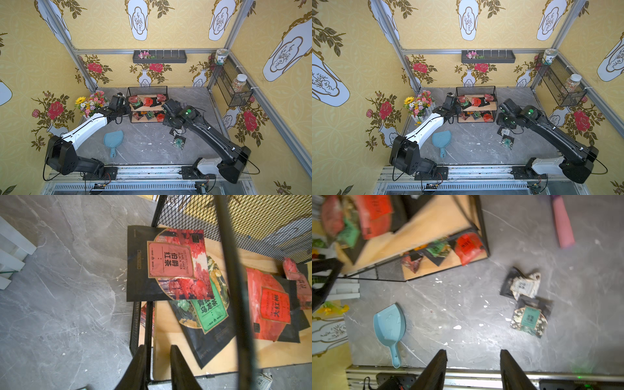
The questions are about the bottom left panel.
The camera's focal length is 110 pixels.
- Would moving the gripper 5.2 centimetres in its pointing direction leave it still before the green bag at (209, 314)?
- no
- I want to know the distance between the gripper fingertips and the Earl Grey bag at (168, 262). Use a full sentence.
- The gap between the jaw tips and the Earl Grey bag at (168, 262) is about 7.7 centimetres.
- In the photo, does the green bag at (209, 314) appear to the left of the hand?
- no
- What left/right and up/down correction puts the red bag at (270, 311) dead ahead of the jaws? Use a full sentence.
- The horizontal and vertical correction to target the red bag at (270, 311) is 13.6 centimetres right and 0.9 centimetres up.
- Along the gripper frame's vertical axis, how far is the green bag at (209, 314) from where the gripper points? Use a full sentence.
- For the arm to point straight at the green bag at (209, 314), its up/down shift in the gripper's own frame is 1.8 centimetres up.
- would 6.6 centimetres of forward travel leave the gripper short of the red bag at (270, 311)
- no
